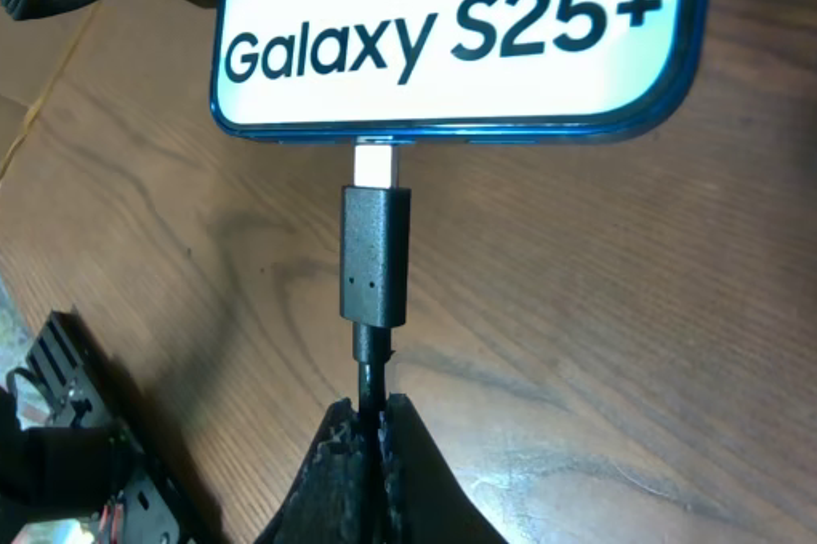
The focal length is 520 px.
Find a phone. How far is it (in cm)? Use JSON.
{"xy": [377, 55], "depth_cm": 7.4}
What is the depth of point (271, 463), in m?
0.338
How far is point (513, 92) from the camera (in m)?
0.065
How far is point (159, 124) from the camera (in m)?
0.541
